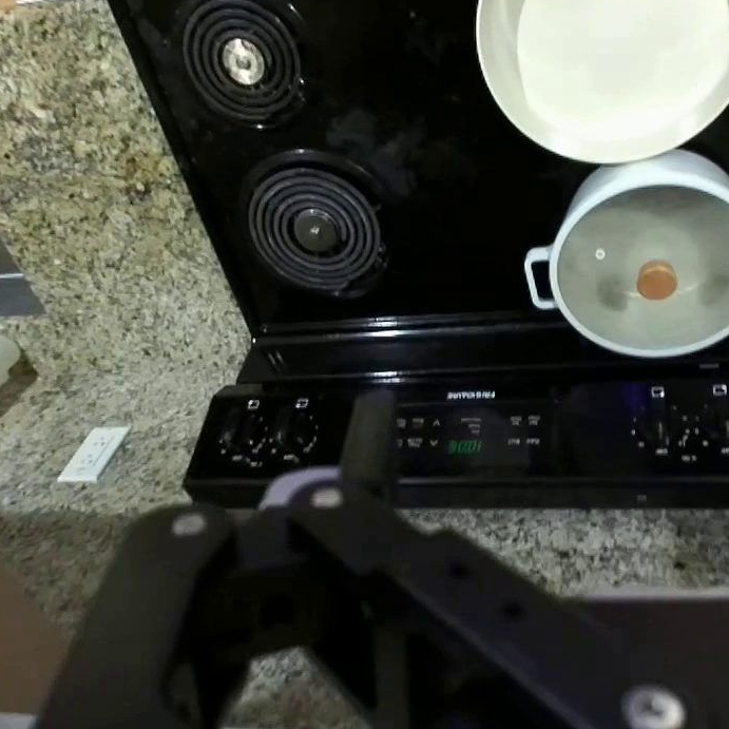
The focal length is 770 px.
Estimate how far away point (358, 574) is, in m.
0.096
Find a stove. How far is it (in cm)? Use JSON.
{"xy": [379, 197], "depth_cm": 102.3}
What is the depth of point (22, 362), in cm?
138.4
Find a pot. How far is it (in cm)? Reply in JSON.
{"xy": [655, 255], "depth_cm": 91.3}
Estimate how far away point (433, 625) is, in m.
0.085
